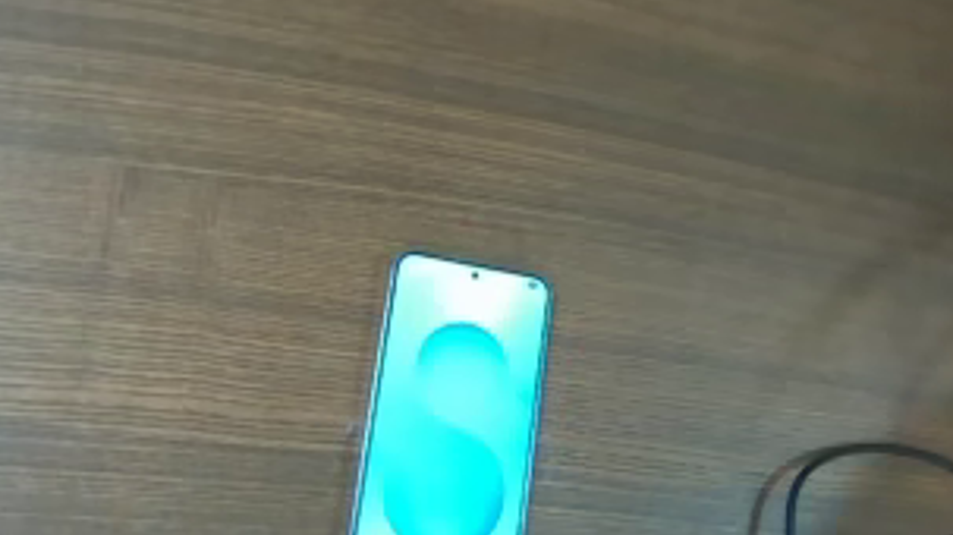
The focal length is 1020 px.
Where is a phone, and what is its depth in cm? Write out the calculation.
Location: (454, 420)
Edges: (367, 431), (532, 454)
Span in the image = sqrt((532 - 367)^2 + (454 - 431)^2) = 167 px
Physical span ≈ 7.1 cm
Distance = focal length * physical span / span in the image = 1020 * 7.1 / 167 = 43.4 cm
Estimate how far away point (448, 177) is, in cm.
45.1
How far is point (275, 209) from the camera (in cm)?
42.4
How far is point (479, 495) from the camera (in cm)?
42.0
